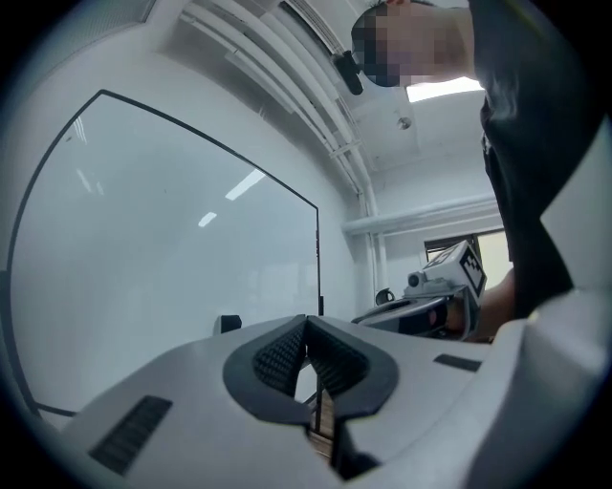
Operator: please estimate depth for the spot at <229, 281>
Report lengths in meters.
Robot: 0.43 m.
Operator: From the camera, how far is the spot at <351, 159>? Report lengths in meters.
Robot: 2.01 m.
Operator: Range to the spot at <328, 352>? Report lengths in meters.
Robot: 0.08 m.
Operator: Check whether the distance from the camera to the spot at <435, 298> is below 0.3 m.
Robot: Yep.
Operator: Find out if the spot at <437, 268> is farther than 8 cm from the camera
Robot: Yep.
